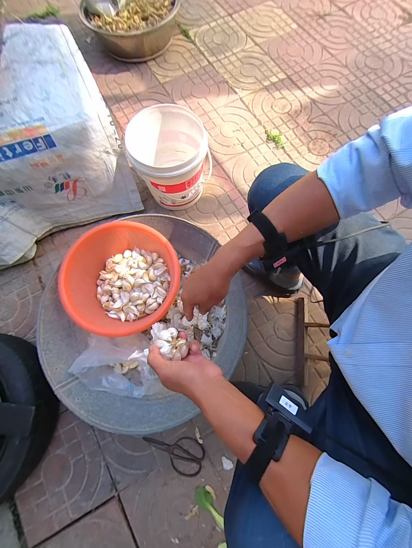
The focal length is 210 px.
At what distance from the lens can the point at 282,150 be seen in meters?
0.968

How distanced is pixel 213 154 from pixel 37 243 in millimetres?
853

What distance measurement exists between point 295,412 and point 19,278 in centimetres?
103.7

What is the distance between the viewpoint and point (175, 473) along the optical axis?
656 millimetres

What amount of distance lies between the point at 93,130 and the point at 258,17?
1.353 metres

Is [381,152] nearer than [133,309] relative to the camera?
Yes

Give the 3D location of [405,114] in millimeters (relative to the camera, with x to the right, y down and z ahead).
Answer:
(227, -182, 237)

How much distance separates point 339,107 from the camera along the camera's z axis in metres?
1.021

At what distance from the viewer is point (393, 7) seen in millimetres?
1205

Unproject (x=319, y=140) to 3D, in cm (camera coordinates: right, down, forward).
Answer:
(53.2, -62.6, 97.6)

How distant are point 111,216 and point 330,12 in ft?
5.557

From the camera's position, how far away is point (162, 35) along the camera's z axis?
1.079m

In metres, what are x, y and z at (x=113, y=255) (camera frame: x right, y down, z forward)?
(-0.322, -0.065, 0.729)

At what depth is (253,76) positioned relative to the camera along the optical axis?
42.59 inches

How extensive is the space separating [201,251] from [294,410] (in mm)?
532

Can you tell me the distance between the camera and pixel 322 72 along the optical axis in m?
1.077

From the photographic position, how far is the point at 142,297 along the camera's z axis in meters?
0.664

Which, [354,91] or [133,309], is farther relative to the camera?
[354,91]

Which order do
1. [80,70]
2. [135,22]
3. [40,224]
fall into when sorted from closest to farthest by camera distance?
[80,70] < [40,224] < [135,22]

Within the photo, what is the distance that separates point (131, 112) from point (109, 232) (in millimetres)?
766

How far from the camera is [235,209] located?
0.887 m

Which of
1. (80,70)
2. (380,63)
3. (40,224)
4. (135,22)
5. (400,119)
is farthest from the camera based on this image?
(380,63)

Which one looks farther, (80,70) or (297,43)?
(297,43)
